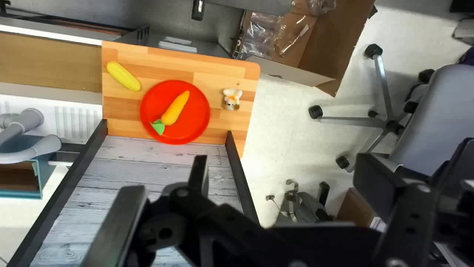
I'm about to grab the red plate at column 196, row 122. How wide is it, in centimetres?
~18.1 cm
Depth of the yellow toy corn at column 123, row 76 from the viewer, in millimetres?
~648 mm
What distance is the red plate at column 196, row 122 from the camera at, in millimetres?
~742 mm
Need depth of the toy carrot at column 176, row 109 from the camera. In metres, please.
~0.683 m
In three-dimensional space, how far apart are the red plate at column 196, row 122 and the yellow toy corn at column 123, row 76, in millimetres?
~213 mm
